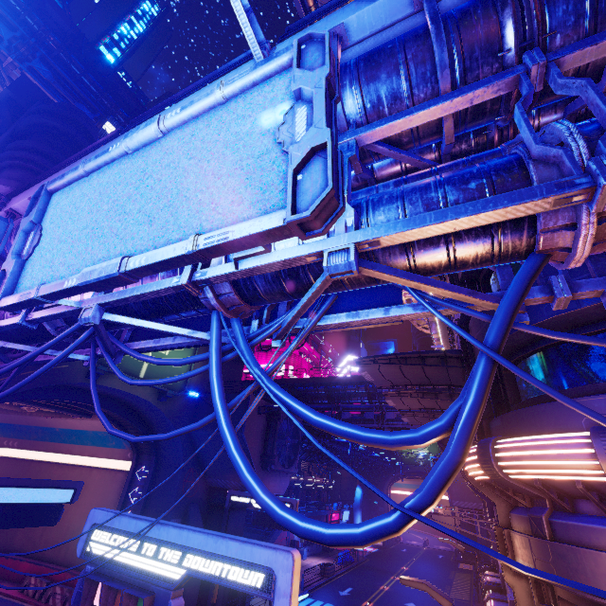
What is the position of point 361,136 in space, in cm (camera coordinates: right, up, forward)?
(90, 258, 470)

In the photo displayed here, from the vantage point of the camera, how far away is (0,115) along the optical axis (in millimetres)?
16797

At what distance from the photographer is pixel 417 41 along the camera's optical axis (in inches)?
176

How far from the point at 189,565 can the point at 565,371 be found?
852 cm

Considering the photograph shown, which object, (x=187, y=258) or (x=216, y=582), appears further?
(x=216, y=582)

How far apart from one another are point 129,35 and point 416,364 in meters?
105

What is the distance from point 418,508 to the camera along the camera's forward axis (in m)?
2.90

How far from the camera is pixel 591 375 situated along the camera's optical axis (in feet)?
20.3

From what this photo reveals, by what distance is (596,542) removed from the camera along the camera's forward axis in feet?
17.0

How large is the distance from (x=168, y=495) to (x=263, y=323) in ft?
70.7

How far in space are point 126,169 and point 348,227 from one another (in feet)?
14.9

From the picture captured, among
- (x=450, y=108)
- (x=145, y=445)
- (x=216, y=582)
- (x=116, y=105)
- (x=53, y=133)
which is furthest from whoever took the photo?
(x=116, y=105)

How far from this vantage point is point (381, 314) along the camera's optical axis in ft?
16.9

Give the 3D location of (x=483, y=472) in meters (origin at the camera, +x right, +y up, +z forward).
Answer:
(4.15, -3.89, 6.97)

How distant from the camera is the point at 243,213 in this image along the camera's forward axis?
374 centimetres

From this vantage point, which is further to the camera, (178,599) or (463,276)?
(463,276)

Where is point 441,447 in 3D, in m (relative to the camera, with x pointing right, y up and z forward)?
(13.75, -14.31, 30.03)

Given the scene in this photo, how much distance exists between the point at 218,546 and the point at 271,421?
18.4 metres

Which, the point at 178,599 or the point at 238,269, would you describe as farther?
the point at 178,599

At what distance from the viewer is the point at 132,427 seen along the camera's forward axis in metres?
22.8

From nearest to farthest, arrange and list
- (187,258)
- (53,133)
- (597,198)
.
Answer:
(597,198) < (187,258) < (53,133)

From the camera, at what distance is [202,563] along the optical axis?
5391 millimetres

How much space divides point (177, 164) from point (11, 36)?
41.4 meters
